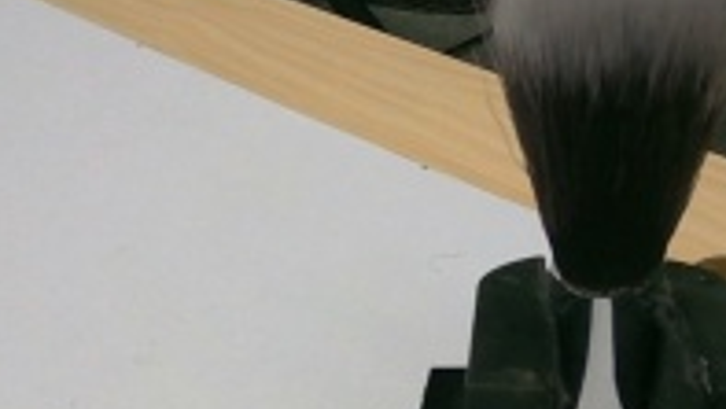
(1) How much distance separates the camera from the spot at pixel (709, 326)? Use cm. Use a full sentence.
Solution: The distance from the camera to the spot at pixel (709, 326) is 7.9 cm.
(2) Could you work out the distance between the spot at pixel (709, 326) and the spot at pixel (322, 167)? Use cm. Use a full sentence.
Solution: Between the spot at pixel (709, 326) and the spot at pixel (322, 167), the distance is 31.2 cm.
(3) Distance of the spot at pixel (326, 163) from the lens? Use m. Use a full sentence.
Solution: From where the picture was taken, the spot at pixel (326, 163) is about 0.388 m away.
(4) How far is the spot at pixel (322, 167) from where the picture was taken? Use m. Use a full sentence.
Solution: The distance from the camera to the spot at pixel (322, 167) is 0.385 m.
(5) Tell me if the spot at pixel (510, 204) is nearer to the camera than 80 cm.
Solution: Yep
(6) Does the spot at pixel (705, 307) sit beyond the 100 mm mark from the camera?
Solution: Nope
